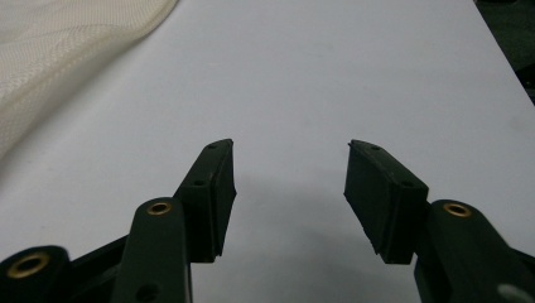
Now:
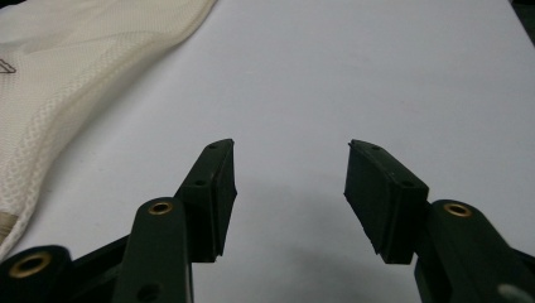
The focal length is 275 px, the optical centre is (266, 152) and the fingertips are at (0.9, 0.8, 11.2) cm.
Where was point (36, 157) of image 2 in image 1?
out of view
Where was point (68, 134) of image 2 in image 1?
[14, 133]
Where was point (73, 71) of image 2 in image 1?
[19, 65]
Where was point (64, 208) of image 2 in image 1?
[7, 212]
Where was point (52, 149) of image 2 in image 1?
out of view
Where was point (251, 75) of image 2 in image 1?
[218, 69]
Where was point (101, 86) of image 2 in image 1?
[51, 81]
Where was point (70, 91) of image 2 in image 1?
[13, 86]
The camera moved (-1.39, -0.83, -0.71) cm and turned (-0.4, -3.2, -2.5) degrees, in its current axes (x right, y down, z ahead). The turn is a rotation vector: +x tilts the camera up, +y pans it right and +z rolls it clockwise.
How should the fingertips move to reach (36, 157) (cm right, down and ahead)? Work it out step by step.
In image 1: out of view, so can't triangulate
Depth by eye ≈ 18.2 cm
Right of the camera ≈ -15.4 cm
Down from the camera ≈ 0.3 cm
From the fingertips = (right, down, depth) - fingertips = (-15.4, 0.3, 18.2) - (0.9, 0.8, 11.2) = (-16.3, -0.5, 7.0) cm
Would the fingertips close on that exact spot? no
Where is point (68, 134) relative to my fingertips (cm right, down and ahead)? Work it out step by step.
In image 1: (14, 133)
Lens distortion: small
Corrected for the turn = (14, 133) rotated by (0.4, 3.2, 2.5) degrees = (42, 122)
Parallax in x = 42 - 68 = -26 px
Pixels from centre = 42 - 266 = -224 px
Depth = (focal length * move right - pixels from centre * move ahead) / parallax = (275 * (-1.39) - (-224) * (-0.71)) / (-26) = (-382.25 - 159.04) / (-26) = -541.29 / (-26) = 20.8 cm
Right of the camera = (x - centre x) * depth / focal length = (68 - 266) * 20.8 / 275 = -15.0 cm
Down from the camera = (y - centre y) * depth / focal length = (134 - 152) * 20.8 / 275 = -1.4 cm
From the fingertips = (right, down, depth) - fingertips = (-15.0, -1.4, 20.8) - (0.9, 0.8, 11.2) = (-15.9, -2.2, 9.6) cm
Would the fingertips close on that exact spot? no
